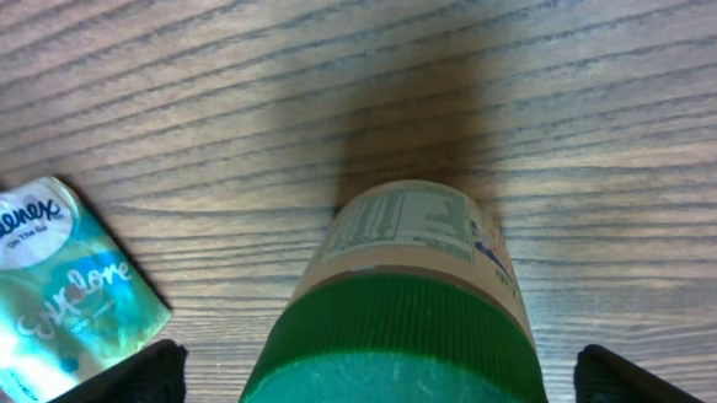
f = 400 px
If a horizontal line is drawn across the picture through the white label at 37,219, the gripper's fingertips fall below it.
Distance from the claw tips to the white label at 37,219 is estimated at 137 mm.
